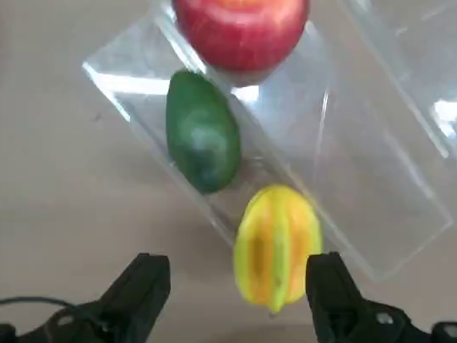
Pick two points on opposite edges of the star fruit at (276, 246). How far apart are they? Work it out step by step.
True size ≈ 9.7 cm
Endpoints: (253, 304), (299, 193)
Apparent size = √((299 - 253)² + (304 - 193)²) = 120 px
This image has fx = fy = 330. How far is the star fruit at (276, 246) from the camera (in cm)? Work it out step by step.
Distance from the camera = focal length · true size / apparent size = 330 · 9.7 / 120 = 26.7 cm
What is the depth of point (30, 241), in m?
0.315
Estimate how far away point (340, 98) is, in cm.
32.8
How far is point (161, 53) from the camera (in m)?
0.306
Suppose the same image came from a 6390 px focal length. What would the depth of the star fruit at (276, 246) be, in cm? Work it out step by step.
Distance from the camera = focal length · true size / apparent size = 6390 · 9.7 / 120 = 516.5 cm
